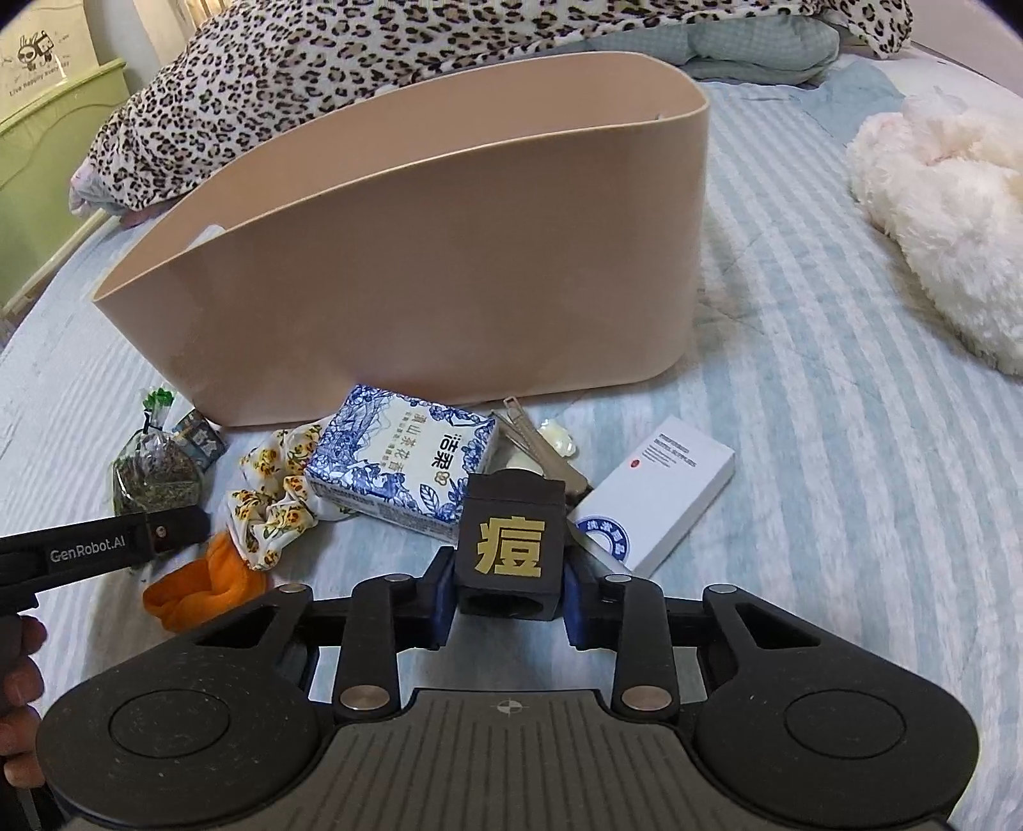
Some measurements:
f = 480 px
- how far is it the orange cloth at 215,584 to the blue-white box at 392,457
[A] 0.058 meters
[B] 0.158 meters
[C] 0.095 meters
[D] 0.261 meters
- C
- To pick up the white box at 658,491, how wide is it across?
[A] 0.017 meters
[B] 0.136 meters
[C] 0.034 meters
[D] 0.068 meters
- C
